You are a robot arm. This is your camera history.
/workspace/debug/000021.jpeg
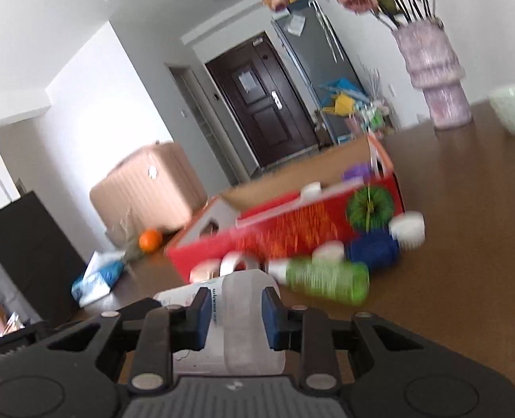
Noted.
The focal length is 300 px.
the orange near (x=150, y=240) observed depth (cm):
71.7
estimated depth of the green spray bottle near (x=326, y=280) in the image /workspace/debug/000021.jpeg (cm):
25.9
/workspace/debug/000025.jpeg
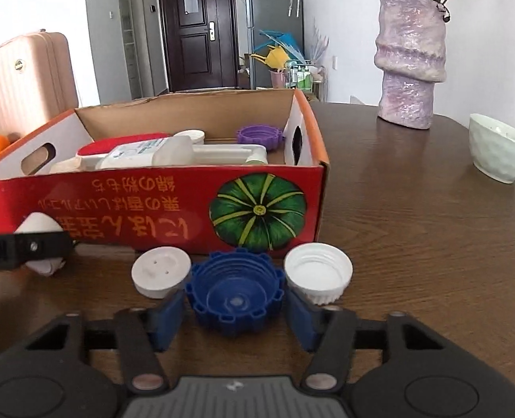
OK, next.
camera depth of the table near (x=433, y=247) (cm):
20.4
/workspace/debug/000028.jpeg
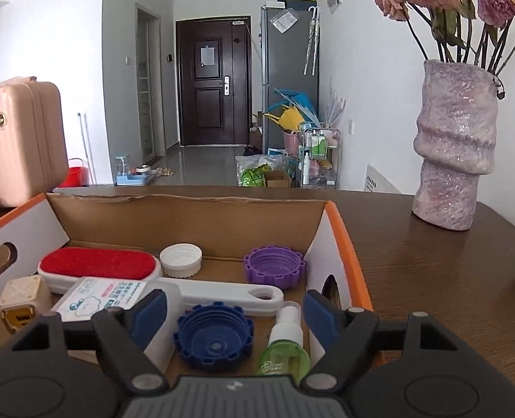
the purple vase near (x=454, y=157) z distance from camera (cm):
33.2
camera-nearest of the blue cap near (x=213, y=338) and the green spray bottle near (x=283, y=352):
green spray bottle
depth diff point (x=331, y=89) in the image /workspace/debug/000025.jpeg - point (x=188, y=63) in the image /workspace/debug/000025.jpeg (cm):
-241.6
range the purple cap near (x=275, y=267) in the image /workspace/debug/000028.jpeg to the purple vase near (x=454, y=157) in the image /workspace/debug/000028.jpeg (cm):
29.0
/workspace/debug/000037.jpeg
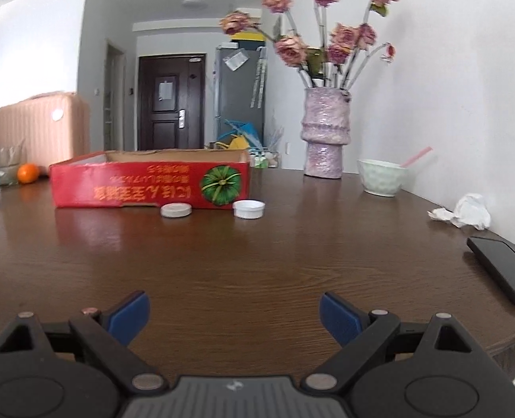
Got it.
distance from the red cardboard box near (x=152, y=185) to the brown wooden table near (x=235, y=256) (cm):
20.1
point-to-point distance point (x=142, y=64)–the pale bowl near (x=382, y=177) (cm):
494.8
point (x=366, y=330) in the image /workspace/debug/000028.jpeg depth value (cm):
7.8
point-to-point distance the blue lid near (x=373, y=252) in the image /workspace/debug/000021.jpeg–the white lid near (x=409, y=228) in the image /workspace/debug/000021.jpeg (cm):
5.3
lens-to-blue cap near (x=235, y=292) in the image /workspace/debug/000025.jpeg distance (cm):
14.6
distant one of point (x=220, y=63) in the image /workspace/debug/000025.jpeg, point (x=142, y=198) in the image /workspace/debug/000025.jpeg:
point (x=220, y=63) in the image /workspace/debug/000025.jpeg
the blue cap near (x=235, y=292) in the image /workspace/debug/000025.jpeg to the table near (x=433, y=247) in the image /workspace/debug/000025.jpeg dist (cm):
16.3
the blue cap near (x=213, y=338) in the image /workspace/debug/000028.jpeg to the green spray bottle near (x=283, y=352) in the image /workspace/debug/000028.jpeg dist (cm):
5.1
